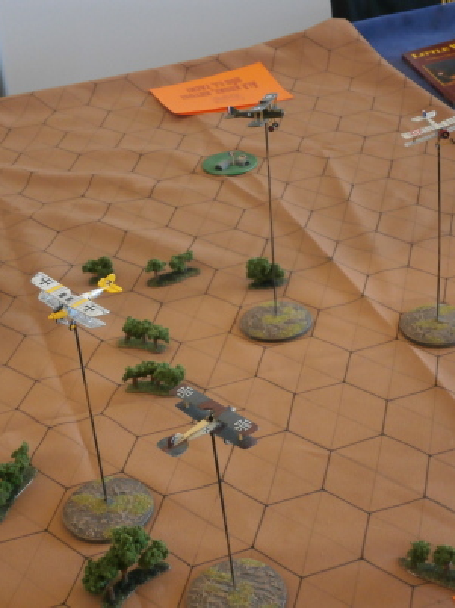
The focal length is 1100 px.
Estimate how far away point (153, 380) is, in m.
0.88
